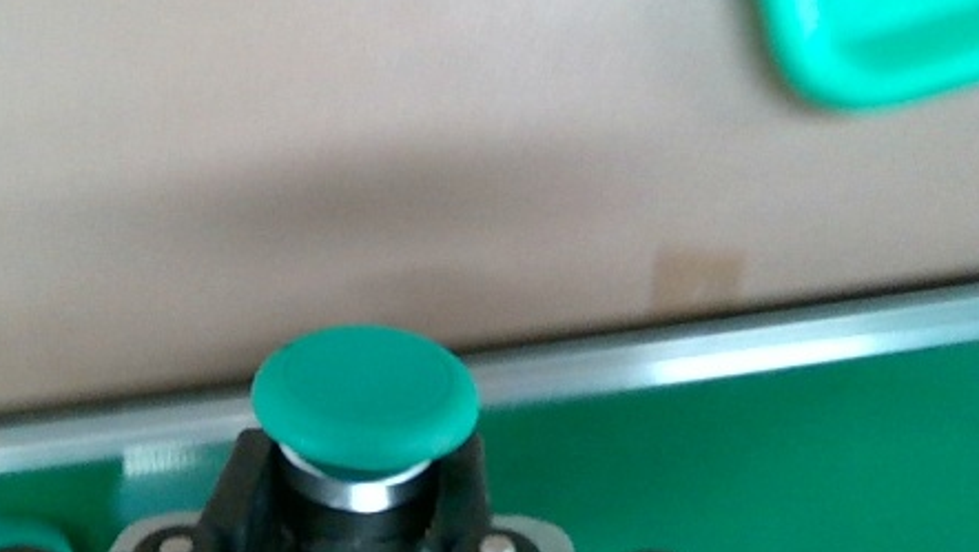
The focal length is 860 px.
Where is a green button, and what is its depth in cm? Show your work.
Position in the image: (357, 397)
Edge pixels: (253, 400), (477, 400)
Apparent size = 477 - 253 = 224 px
Actual size ≈ 3.7 cm
Depth = focal length * actual size / apparent size = 860 * 3.7 / 224 = 14.2 cm
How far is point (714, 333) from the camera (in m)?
0.242
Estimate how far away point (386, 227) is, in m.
0.294
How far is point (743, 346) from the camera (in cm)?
22.7
